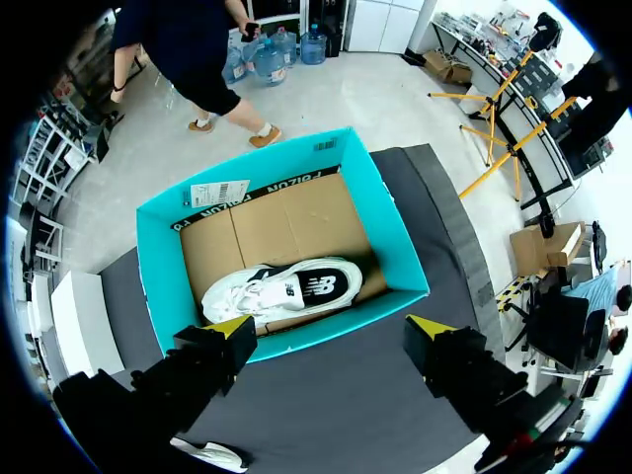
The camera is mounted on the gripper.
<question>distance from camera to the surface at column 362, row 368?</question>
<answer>0.366 m</answer>
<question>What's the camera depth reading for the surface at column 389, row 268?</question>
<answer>0.358 m</answer>
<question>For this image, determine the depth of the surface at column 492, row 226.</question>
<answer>1.335 m</answer>
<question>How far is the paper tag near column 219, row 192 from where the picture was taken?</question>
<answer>0.331 m</answer>
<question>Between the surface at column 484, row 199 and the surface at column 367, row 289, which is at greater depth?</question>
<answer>The surface at column 484, row 199</answer>
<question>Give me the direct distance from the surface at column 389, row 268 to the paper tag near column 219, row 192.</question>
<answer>0.337 m</answer>
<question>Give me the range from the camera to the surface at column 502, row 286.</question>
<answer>1.256 m</answer>
